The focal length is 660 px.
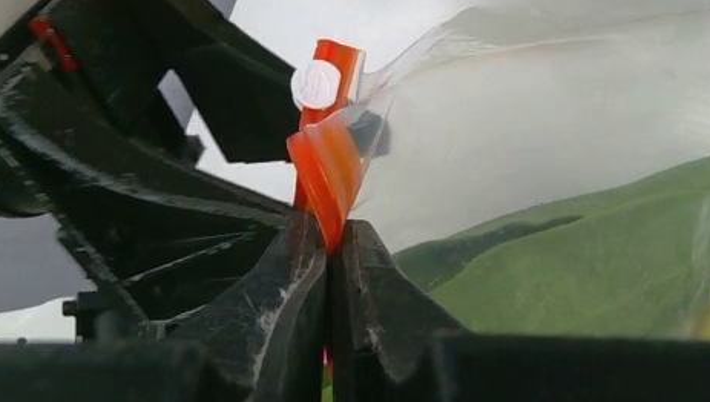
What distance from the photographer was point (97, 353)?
0.04 m

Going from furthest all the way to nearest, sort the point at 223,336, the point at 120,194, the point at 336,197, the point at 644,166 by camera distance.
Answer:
the point at 644,166, the point at 120,194, the point at 336,197, the point at 223,336

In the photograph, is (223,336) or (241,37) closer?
(223,336)

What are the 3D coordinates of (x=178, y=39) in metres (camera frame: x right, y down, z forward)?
(-0.067, -0.062, 0.246)

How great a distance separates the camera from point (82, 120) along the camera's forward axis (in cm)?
19.0

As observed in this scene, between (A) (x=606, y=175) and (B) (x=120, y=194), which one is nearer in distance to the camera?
(B) (x=120, y=194)

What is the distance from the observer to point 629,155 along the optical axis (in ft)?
1.21

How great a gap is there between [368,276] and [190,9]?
0.577 feet

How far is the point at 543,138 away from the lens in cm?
41.1

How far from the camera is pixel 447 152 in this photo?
462mm

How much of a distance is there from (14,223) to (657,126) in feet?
2.25

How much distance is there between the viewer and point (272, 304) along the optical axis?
9.0 cm

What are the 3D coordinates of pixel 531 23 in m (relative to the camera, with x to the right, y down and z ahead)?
(0.116, -0.117, 0.430)

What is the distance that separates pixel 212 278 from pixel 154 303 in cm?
2.2

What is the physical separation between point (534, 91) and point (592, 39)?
1.87 inches

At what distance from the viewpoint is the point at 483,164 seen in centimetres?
43.9

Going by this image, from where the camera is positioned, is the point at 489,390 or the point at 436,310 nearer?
the point at 489,390

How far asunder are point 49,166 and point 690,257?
278 mm

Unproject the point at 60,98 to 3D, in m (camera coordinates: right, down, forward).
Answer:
(-0.085, -0.030, 0.187)

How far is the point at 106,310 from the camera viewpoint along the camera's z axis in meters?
0.52

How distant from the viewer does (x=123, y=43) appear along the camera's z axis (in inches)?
9.22

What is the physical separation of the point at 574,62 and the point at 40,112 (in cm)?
32.0

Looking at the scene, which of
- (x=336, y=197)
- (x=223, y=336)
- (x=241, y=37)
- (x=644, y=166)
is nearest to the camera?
(x=223, y=336)
